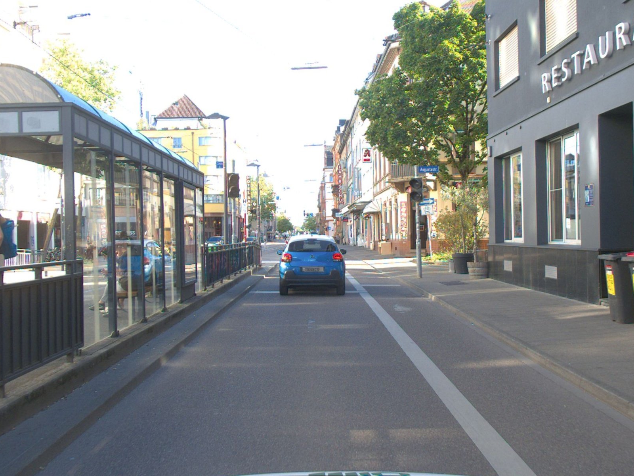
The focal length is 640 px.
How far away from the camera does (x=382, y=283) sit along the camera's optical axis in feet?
63.6

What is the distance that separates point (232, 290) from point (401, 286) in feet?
16.6

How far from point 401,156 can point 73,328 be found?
28.3 meters

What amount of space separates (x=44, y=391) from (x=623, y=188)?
411 inches

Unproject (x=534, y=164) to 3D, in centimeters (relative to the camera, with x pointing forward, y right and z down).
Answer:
(1508, 516, -166)

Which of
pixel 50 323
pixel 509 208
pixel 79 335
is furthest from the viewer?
pixel 509 208

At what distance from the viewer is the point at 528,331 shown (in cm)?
930

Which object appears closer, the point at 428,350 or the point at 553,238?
the point at 428,350

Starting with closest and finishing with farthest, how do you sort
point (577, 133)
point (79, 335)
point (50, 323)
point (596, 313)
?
point (50, 323)
point (79, 335)
point (596, 313)
point (577, 133)

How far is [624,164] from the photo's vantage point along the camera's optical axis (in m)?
11.7

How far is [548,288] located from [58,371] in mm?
11422

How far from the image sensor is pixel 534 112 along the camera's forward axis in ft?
48.8

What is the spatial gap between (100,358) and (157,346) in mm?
1835

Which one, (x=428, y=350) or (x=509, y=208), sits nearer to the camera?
(x=428, y=350)

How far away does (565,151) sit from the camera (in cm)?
1411

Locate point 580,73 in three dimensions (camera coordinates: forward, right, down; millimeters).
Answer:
(12638, 5243, -3120)

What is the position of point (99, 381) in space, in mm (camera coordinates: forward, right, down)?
(6416, -2168, 1365)

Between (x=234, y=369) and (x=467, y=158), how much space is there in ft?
99.5

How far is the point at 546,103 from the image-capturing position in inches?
567

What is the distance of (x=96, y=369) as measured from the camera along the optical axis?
6.52 meters

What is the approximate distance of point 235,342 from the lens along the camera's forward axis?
30.0ft

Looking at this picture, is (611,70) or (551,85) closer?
(611,70)

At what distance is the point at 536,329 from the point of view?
31.0 ft
